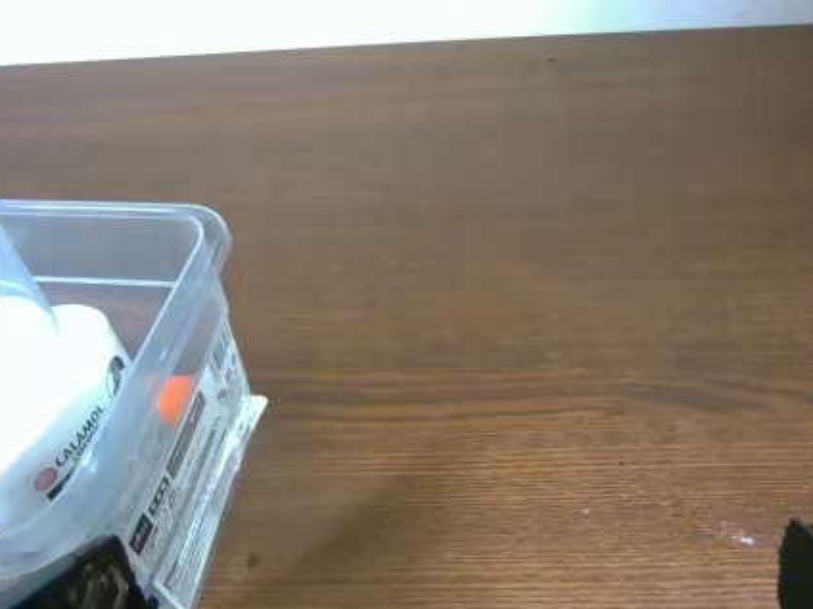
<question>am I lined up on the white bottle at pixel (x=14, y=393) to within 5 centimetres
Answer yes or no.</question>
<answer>no</answer>
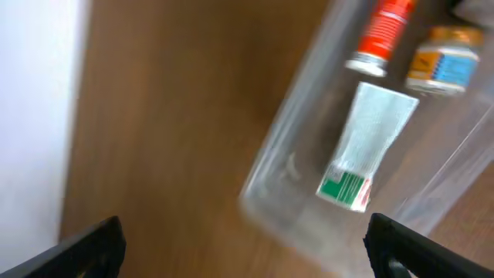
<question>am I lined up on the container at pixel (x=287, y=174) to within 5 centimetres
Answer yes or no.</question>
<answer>no</answer>
